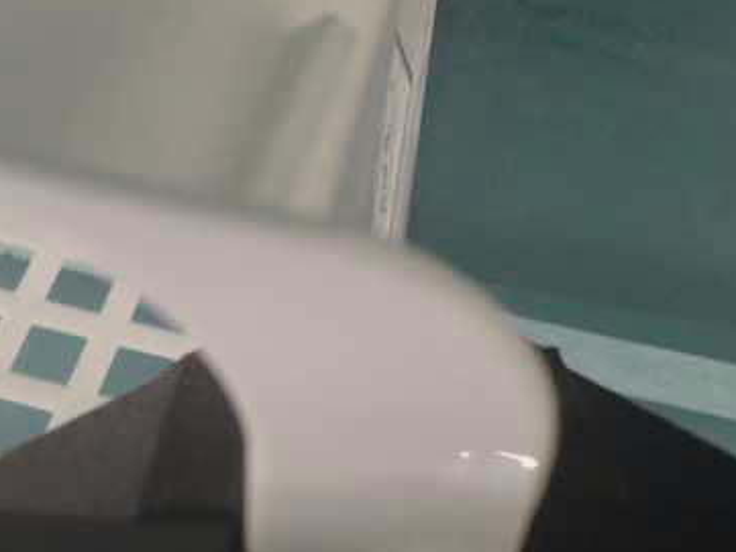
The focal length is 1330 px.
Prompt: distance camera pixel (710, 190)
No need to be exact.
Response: approximately 218 mm

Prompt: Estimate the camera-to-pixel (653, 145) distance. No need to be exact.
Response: approximately 216 mm

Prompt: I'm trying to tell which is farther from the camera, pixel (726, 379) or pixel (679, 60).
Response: pixel (726, 379)

